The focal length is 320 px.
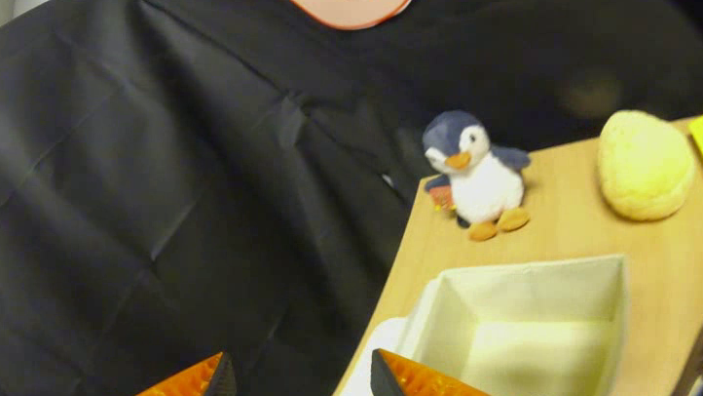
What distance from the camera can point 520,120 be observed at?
668 mm

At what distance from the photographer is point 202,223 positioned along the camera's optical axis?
2.468 ft

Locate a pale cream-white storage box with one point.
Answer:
(523,330)

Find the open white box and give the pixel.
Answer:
(523,291)

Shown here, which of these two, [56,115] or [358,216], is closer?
[56,115]

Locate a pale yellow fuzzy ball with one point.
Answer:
[643,164]

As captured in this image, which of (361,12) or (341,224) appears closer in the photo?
(361,12)

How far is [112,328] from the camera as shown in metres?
0.520

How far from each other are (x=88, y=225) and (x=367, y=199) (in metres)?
0.817

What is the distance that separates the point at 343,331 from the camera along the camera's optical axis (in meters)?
0.946

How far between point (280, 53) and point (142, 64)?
1.393 ft

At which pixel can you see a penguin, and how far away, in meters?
(476, 176), 0.509 meters

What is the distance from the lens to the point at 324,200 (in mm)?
965

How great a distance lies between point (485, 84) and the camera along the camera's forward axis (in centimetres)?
64.7

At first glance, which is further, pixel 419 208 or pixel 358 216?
pixel 358 216

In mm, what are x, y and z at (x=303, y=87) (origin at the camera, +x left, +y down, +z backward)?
(135, -389, -917)

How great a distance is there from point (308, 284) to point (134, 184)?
591 millimetres

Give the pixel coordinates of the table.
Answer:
(669,270)

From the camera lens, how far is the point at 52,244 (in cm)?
48.4

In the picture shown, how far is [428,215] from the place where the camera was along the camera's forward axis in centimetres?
63.8

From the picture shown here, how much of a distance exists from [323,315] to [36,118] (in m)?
1.085

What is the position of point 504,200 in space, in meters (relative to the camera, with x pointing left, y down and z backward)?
(-0.258, -0.001, -0.494)
